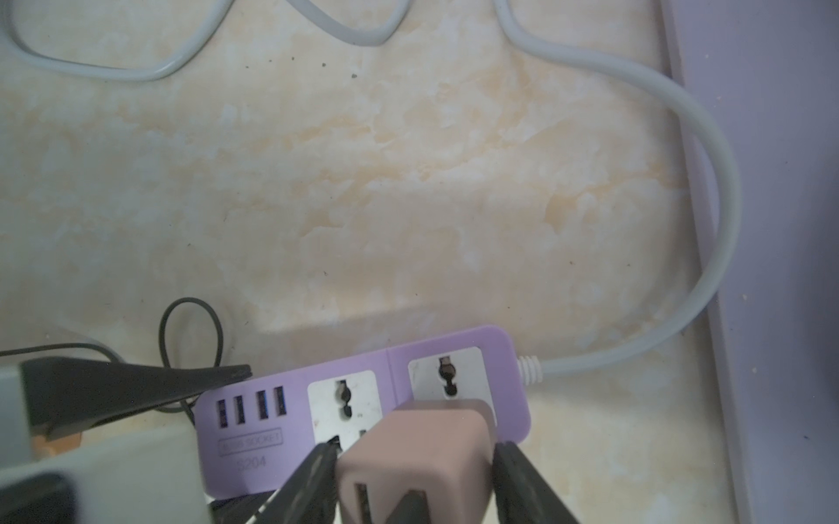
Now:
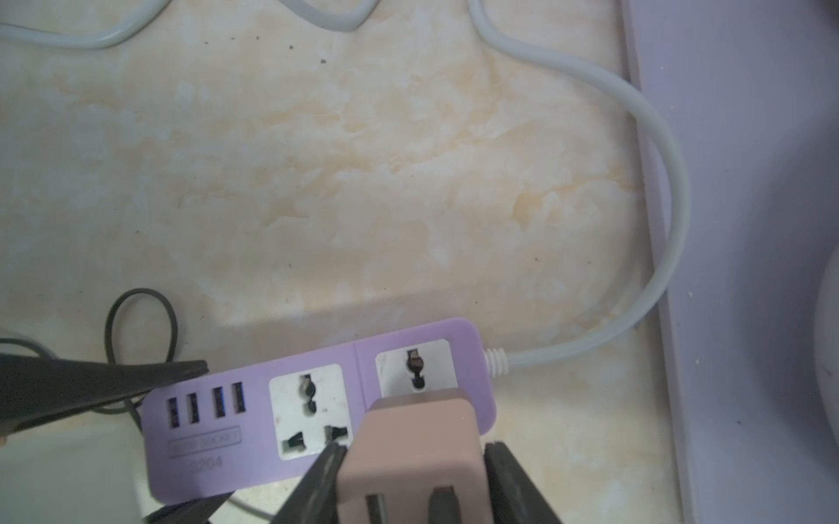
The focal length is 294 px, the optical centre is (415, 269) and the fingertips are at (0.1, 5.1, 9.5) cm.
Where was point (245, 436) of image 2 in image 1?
[286, 438]
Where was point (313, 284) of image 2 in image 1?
[347, 291]
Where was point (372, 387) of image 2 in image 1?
[404, 393]
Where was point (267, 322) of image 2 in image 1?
[305, 328]
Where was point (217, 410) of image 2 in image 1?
[261, 412]
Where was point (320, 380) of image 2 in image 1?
[355, 385]
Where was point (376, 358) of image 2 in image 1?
[409, 365]
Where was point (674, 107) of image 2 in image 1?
[720, 99]
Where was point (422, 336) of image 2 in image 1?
[454, 344]
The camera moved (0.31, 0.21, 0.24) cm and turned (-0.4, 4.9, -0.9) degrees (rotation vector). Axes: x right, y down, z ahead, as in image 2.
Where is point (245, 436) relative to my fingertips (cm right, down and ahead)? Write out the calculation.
Same point in image 1: (286, 438)
Lens distortion: small
Corrected for the turn = (286, 438) rotated by (0.4, -4.9, 0.9) degrees = (253, 440)
Disparity in x = 253 - 245 = 8 px, too small to triangulate
Depth ≈ 12.6 cm
Right of the camera ≈ -7.3 cm
Down from the camera ≈ 6.7 cm
Offset = (right, down, depth) - fingertips = (-7.3, 6.7, 12.6) - (0.1, 5.1, 9.5) = (-7.4, 1.6, 3.1) cm
If I closed now, would that point be between the fingertips? no
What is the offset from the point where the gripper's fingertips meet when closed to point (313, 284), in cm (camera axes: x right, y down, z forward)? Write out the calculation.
Same point in image 1: (347, 291)
Lens distortion: small
Corrected for the turn = (347, 291) rotated by (0.4, -4.9, 0.9) degrees = (320, 288)
Disparity in x = 320 - 313 = 7 px, too small to triangulate
Depth ≈ 16.3 cm
Right of the camera = (x - centre x) · depth / focal length = (313 - 415) · 16.3 / 294 = -5.7 cm
Down from the camera = (y - centre y) · depth / focal length = (284 - 269) · 16.3 / 294 = 0.8 cm
Offset = (right, down, depth) - fingertips = (-5.7, 0.8, 16.3) - (0.1, 5.1, 9.5) = (-5.8, -4.3, 6.8) cm
If I closed now, would that point be between the fingertips? no
